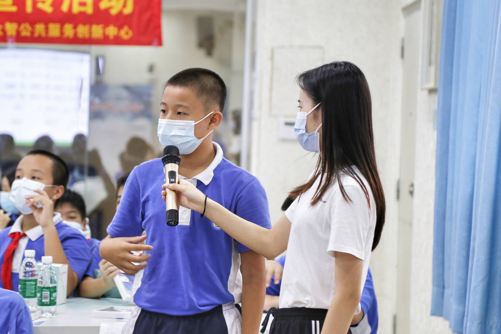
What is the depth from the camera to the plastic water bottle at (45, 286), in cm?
459.5
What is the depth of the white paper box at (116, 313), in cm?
449.1
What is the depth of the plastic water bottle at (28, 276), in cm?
463.3
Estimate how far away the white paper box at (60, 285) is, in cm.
469.3
